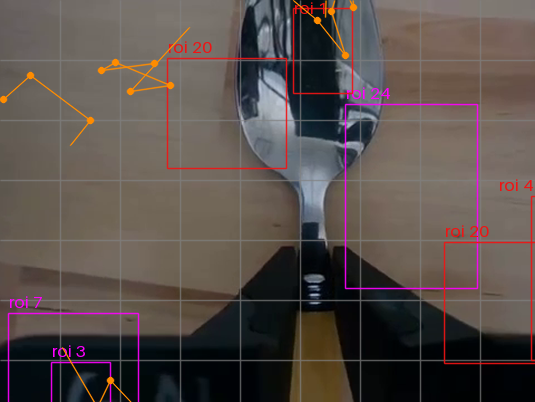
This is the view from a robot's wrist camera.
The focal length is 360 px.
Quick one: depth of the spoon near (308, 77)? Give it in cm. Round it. Approximately 9 cm.
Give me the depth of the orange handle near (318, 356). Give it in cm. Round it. Approximately 9 cm.
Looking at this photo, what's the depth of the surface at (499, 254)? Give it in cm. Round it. The depth is 10 cm.
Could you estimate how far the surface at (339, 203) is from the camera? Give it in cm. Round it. About 10 cm from the camera.
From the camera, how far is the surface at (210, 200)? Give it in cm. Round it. Depth: 10 cm.
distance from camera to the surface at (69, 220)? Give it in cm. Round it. Maybe 11 cm.
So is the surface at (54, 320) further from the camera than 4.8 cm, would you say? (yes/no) Yes
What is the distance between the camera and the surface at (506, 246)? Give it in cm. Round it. The camera is 10 cm from the surface at (506, 246).
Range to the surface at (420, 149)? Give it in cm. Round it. 10 cm, roughly.
